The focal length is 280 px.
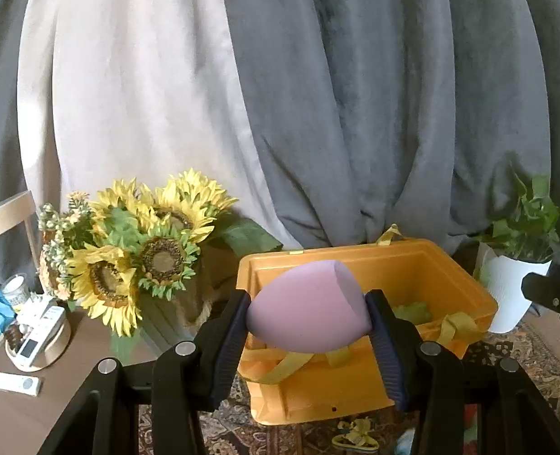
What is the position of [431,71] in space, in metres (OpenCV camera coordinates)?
(0.205, -0.219, 0.301)

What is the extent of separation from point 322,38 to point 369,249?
0.32m

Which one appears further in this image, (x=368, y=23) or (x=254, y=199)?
(x=254, y=199)

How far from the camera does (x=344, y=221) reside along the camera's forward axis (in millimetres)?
448

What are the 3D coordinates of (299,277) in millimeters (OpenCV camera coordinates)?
(7, 19, 105)

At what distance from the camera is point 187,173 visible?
0.39 m

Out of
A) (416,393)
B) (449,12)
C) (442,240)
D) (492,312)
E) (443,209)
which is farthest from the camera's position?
(442,240)

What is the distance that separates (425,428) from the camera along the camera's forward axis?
43 mm

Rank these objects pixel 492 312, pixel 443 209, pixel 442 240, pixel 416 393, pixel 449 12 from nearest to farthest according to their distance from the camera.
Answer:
pixel 416 393, pixel 492 312, pixel 449 12, pixel 443 209, pixel 442 240

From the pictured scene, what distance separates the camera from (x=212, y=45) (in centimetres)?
37.9

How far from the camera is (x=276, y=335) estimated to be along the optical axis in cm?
10.1

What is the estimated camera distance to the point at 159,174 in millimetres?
433

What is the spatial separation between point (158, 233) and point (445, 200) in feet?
1.38

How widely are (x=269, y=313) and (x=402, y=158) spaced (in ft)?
1.27

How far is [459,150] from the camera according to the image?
0.42m

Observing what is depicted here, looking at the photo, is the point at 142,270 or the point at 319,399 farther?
the point at 319,399

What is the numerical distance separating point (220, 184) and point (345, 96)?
0.23 meters

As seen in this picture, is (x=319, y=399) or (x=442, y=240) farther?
(x=442, y=240)

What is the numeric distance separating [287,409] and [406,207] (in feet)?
1.12

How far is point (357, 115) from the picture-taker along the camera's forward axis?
0.37 m

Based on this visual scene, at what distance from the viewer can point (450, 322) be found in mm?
218

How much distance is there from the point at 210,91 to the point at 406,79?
0.997 ft

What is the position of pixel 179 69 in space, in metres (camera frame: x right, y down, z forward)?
(-0.151, -0.225, 0.337)
